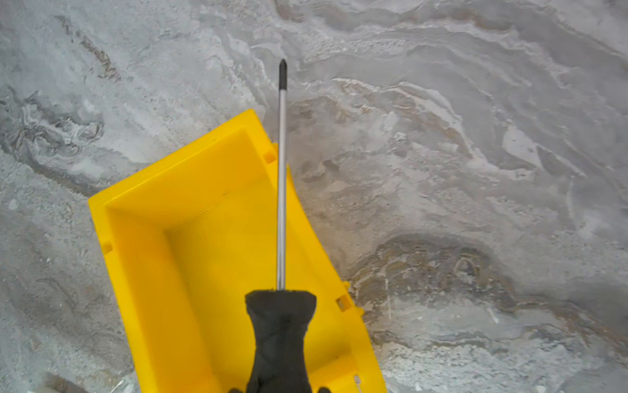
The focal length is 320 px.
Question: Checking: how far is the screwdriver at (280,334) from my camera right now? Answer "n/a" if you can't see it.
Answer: 0.088 meters

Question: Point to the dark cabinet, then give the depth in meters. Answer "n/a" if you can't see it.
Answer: n/a

